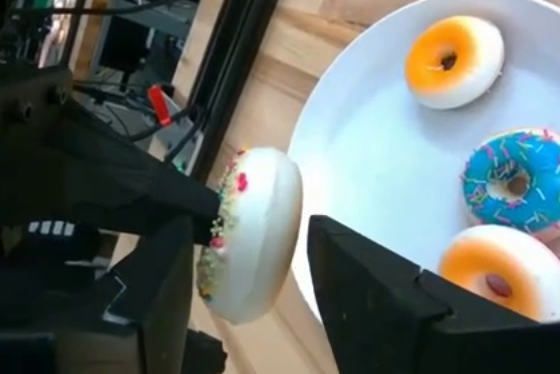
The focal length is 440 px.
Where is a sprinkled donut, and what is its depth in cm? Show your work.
Location: (527, 174)
Edges: (514, 227), (542, 129)
Apparent span = sqrt((542 - 514)^2 + (227 - 129)^2) = 102 px
Real span: about 4.3 cm
Depth = focal length * real span / apparent span = 440 * 4.3 / 102 = 18.5 cm
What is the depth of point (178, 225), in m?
0.099
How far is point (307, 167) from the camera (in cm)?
31.2
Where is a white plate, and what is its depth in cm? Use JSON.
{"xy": [382, 148], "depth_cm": 26.7}
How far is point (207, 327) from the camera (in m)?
0.408
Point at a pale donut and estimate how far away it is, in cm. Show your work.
Location: (244, 261)
Edges: (227, 319), (277, 150)
Apparent span = sqrt((277 - 227)^2 + (319 - 150)^2) = 176 px
Real span: about 4.4 cm
Depth = focal length * real span / apparent span = 440 * 4.4 / 176 = 11.0 cm
